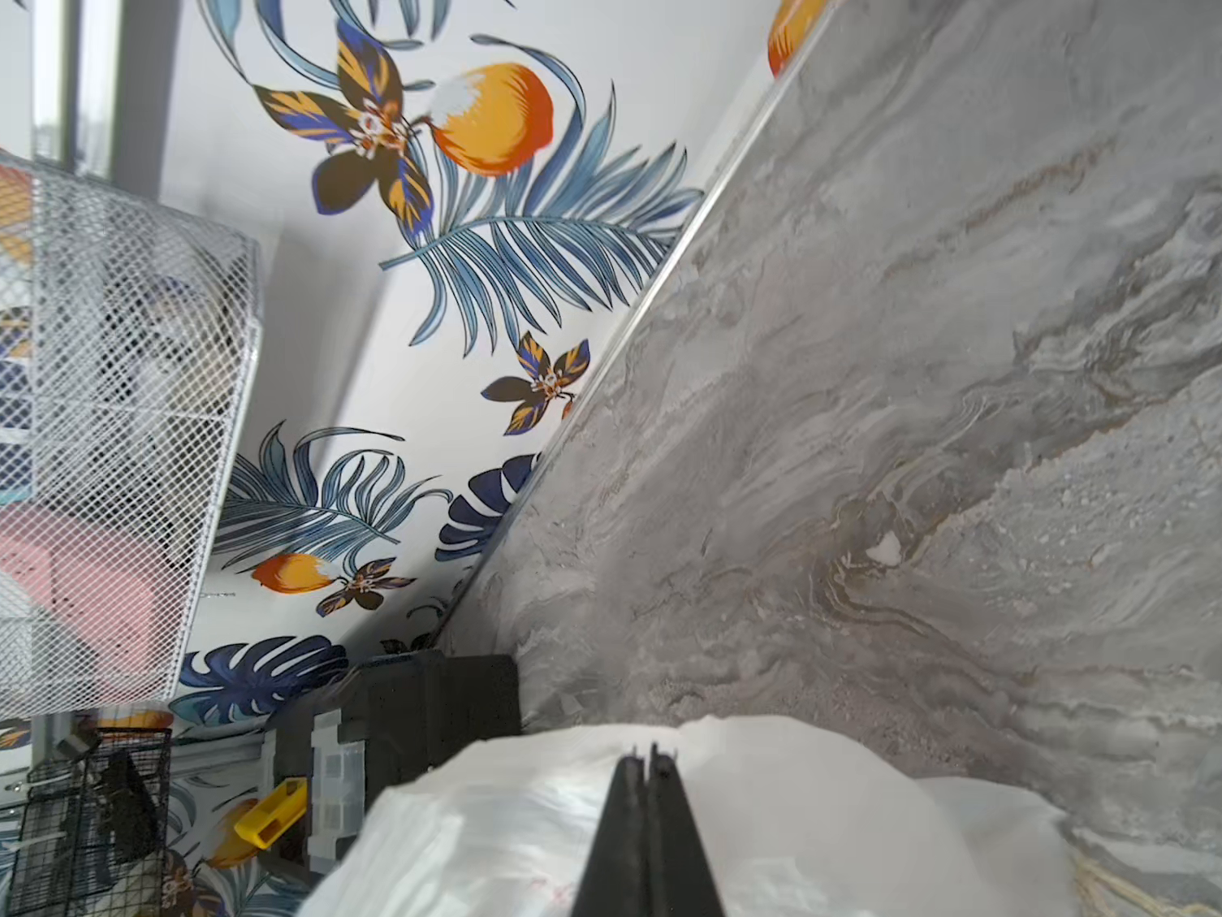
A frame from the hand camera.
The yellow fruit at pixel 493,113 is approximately 87 millimetres in width.
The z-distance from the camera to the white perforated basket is 333 millimetres.
